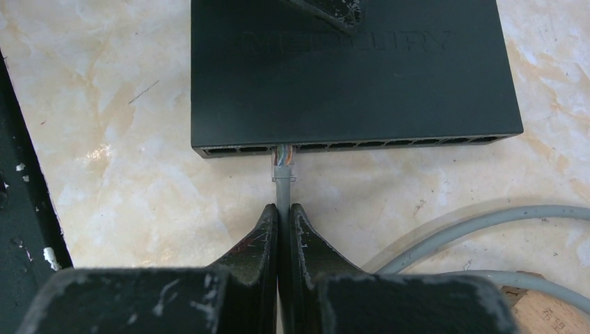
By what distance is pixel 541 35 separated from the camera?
0.187m

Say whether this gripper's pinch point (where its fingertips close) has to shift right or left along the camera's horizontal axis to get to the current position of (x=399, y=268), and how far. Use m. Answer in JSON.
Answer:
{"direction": "right", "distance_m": 0.056}

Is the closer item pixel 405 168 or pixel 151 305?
pixel 151 305

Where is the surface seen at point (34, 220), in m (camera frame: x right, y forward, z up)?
(-0.124, 0.142, -0.024)

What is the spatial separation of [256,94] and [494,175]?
13.8 centimetres

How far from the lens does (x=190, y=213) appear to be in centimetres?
15.0

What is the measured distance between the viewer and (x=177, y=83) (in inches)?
6.36

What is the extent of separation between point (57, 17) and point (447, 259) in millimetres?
247

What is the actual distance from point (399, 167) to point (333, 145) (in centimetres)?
3.9

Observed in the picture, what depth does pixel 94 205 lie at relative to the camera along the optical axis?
14.6 centimetres

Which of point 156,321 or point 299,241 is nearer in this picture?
point 156,321

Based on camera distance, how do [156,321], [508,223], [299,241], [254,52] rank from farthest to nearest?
[508,223] > [254,52] > [299,241] > [156,321]

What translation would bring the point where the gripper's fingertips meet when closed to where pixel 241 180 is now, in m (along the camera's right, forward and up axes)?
(-0.024, 0.006, 0.015)

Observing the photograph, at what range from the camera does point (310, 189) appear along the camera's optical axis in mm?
157

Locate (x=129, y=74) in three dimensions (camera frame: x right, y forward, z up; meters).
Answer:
(-0.089, 0.160, 0.051)

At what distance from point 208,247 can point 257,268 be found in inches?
3.23

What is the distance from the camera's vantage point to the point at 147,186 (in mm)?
150

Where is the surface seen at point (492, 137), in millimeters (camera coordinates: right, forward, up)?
(102, 154, 16)

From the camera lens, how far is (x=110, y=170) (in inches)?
5.91

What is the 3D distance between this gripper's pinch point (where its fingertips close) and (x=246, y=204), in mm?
21

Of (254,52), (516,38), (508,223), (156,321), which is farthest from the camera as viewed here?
(516,38)

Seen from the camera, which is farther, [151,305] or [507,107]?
[507,107]

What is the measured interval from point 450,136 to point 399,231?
54 mm

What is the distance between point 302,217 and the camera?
121mm

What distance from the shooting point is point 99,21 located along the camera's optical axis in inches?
6.47

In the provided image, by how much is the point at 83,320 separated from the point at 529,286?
0.185 meters

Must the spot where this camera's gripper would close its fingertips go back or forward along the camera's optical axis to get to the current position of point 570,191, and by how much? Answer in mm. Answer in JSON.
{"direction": "forward", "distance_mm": 20}
